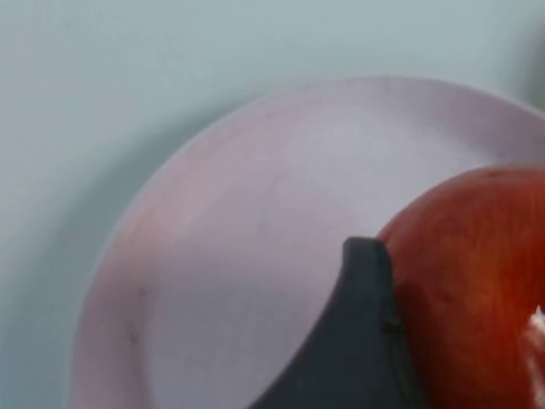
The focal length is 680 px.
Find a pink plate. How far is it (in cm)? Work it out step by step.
Location: (213, 281)
Opposite edges: (73, 359), (505, 101)
Apparent size = √((505 − 73)² + (359 − 101)²) = 503 px
Physical size ≈ 15.4 cm
Distance = focal length × physical size / apparent size = 680 × 15.4 / 503 = 20.8 cm
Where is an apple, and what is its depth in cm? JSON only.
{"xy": [539, 277], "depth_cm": 10.6}
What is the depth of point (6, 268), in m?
0.21
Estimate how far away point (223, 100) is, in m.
0.24
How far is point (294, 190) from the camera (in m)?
0.22
